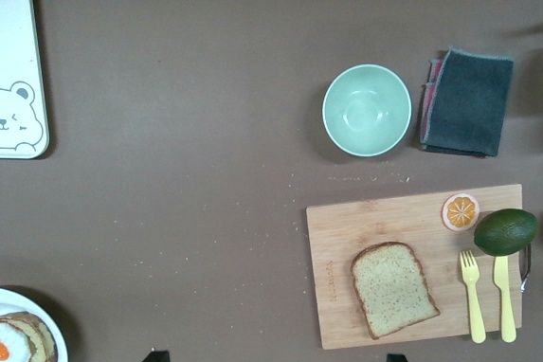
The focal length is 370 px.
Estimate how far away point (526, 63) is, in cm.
53.1
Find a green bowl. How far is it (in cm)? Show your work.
Location: (367, 99)
Edge pixels: (366, 64), (366, 155)
Apparent span = 155 − 64 = 91 px
True span ≈ 12.2 cm
Distance from the camera = focal length × true span ÷ apparent span = 370 × 12.2 ÷ 91 = 49.6 cm
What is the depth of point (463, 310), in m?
0.59
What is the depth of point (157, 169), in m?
0.56
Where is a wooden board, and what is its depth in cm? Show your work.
Location: (342, 227)
Edge pixels: (413, 195), (427, 338)
Apparent span = √((427 − 413)² + (338 − 195)²) = 144 px
True span ≈ 23.6 cm
Distance from the camera = focal length × true span ÷ apparent span = 370 × 23.6 ÷ 144 = 60.6 cm
